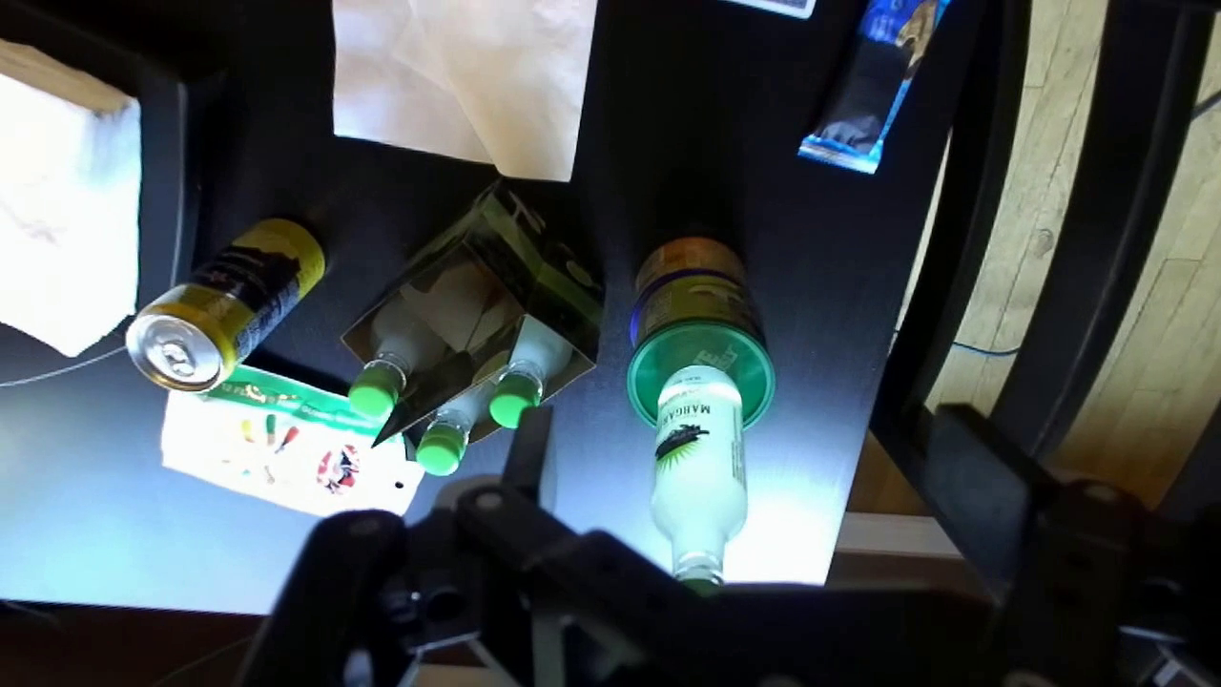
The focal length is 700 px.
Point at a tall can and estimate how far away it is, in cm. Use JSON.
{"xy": [228, 304], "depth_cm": 41.6}
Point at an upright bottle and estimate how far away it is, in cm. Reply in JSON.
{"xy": [698, 458], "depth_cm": 33.4}
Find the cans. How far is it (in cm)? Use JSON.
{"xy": [693, 286], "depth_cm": 42.9}
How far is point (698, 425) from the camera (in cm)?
35.3
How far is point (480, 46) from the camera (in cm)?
43.4
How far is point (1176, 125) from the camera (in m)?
0.347
